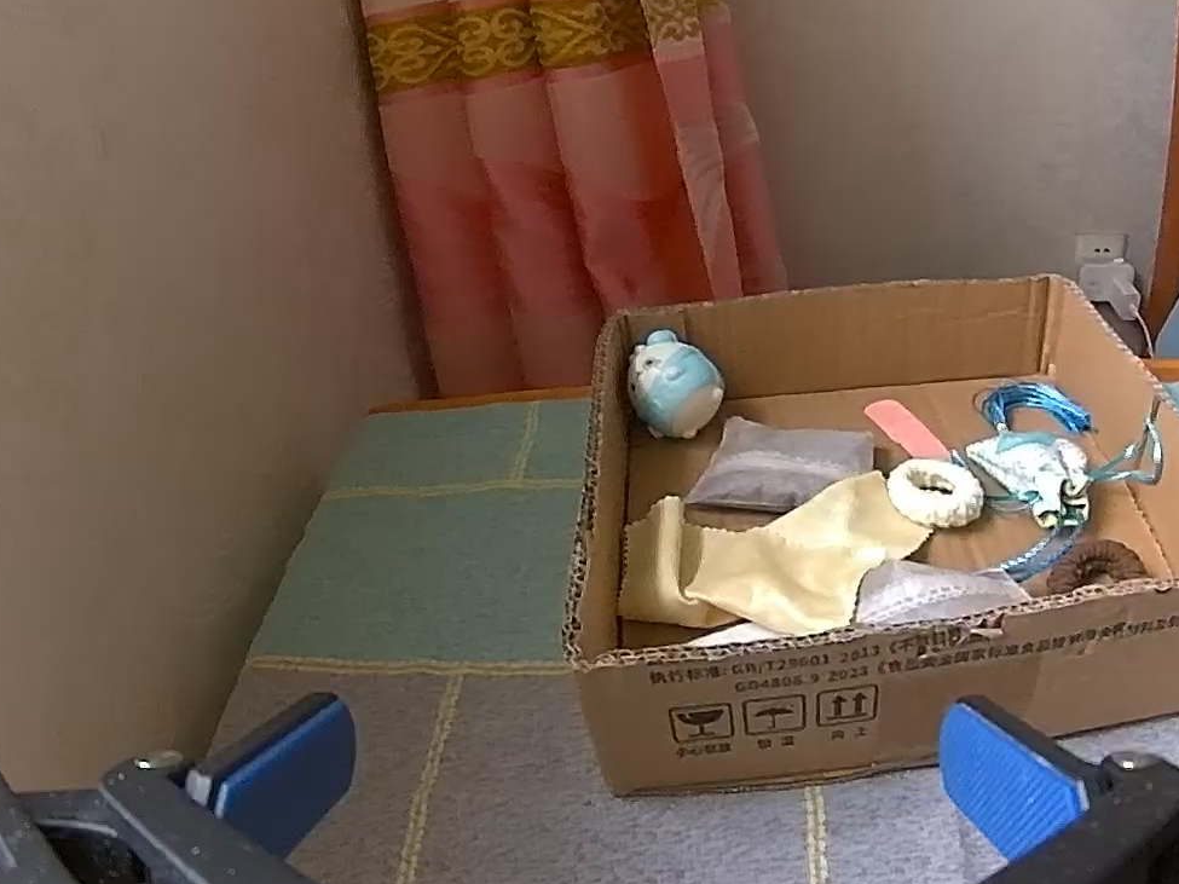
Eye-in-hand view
The distance of the blue-and-white round toy seen at (675, 390) from the cardboard box seen at (675, 716) is about 7.9 inches.
From the image, the width of the blue-and-white round toy is estimated at 2.1 inches.
From where the picture was taken, the cardboard box is about 11.4 inches away.
From where the picture was taken, the blue-and-white round toy is about 17.6 inches away.
